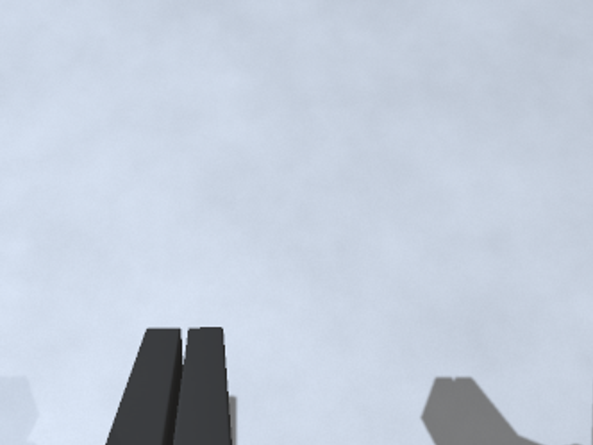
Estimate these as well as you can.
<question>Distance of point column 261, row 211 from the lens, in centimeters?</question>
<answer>30.7</answer>
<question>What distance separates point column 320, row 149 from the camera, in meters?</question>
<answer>0.320</answer>
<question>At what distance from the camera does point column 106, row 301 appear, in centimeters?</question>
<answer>28.8</answer>
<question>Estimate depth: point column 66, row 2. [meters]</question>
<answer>0.342</answer>
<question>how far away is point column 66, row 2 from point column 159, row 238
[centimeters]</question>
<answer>13.2</answer>
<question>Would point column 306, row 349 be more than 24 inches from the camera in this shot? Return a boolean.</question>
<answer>False</answer>
